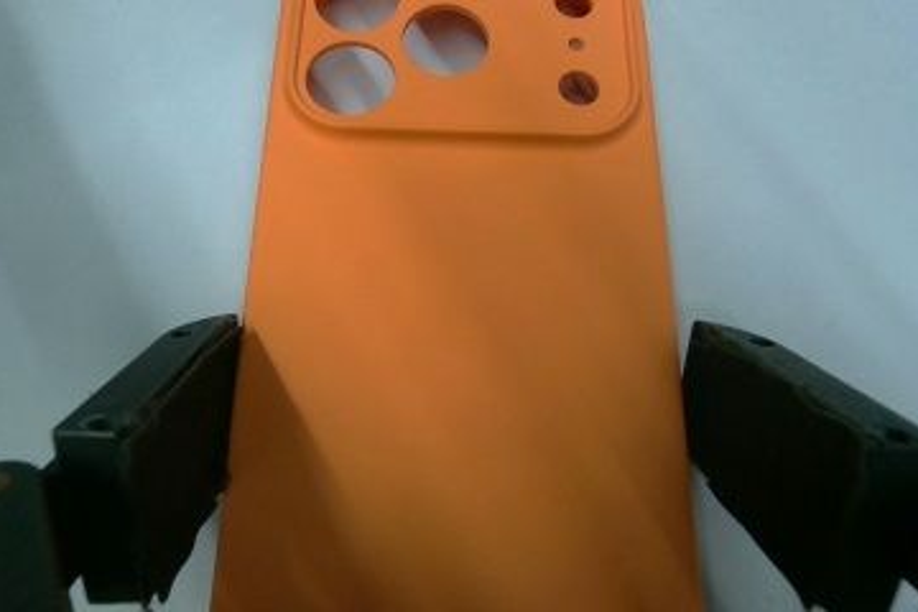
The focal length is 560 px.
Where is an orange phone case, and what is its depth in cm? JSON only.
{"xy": [460, 452], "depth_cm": 8.0}
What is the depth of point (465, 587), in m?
0.075
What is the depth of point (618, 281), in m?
0.086
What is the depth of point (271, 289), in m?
0.087
